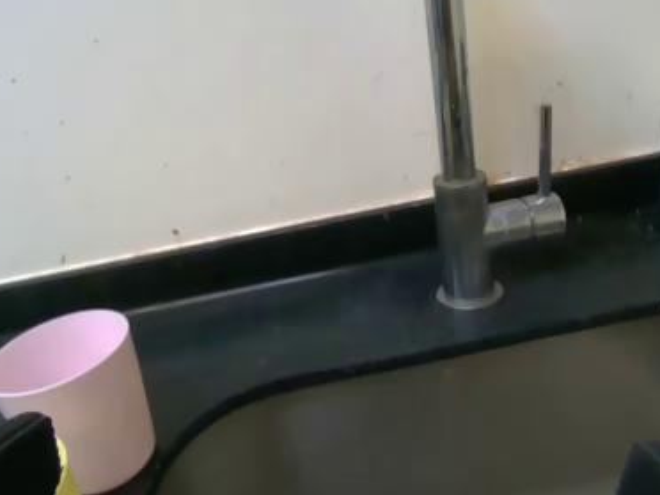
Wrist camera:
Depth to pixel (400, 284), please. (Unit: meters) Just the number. 0.465
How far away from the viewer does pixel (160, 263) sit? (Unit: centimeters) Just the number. 49.7
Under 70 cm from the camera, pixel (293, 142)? yes
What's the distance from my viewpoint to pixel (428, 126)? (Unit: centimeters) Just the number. 47.7
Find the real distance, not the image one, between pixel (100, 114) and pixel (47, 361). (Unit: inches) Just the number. 8.2
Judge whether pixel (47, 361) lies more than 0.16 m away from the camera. yes
